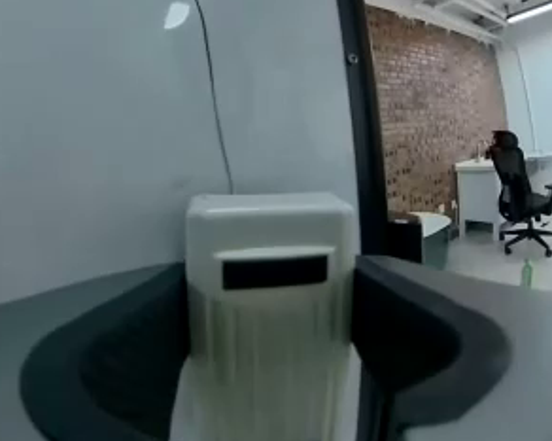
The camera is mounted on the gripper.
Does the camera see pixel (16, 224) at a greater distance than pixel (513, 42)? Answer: No.
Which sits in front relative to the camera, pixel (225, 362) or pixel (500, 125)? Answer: pixel (225, 362)
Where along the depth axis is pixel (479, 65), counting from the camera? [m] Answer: 3.37
